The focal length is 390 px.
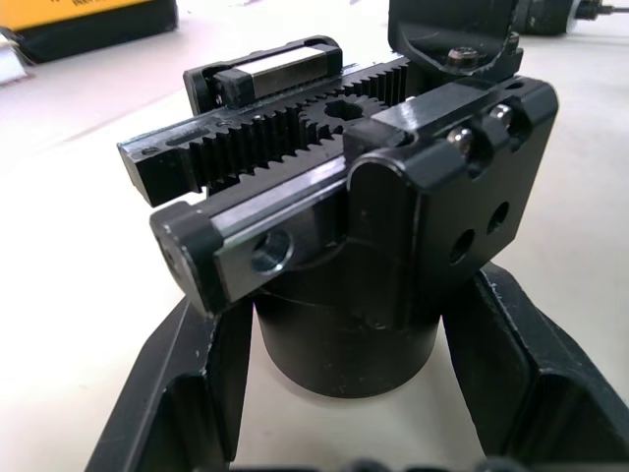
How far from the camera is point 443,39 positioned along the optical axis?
0.08 metres

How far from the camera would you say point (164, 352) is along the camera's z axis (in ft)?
0.21

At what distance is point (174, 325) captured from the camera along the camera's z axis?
6.8 cm

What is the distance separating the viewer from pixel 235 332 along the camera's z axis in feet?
0.25

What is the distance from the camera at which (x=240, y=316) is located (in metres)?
0.08

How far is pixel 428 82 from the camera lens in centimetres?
8.4

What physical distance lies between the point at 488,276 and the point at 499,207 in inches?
0.53

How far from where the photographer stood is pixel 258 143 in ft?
0.22

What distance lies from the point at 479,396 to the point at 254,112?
0.07 meters

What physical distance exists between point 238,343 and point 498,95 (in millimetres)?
65

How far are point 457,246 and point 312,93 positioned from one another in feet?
0.13

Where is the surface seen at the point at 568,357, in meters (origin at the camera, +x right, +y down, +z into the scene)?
(0.038, 0.019, 0.058)

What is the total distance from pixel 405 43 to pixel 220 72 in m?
0.04

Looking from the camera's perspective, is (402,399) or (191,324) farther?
(402,399)

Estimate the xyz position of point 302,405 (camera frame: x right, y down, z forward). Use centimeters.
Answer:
(-0.3, 4.2, 9.5)

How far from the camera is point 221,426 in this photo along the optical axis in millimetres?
65

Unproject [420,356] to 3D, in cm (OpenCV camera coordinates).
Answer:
(2.4, 2.8, 8.9)

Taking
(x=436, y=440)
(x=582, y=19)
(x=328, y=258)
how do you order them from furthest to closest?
(x=582, y=19)
(x=436, y=440)
(x=328, y=258)

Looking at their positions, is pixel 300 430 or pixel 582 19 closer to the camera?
pixel 300 430

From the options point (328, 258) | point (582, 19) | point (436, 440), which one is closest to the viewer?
point (328, 258)

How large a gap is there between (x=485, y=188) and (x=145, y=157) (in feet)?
0.17

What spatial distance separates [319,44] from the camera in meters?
0.08

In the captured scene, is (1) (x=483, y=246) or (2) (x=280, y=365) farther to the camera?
(2) (x=280, y=365)
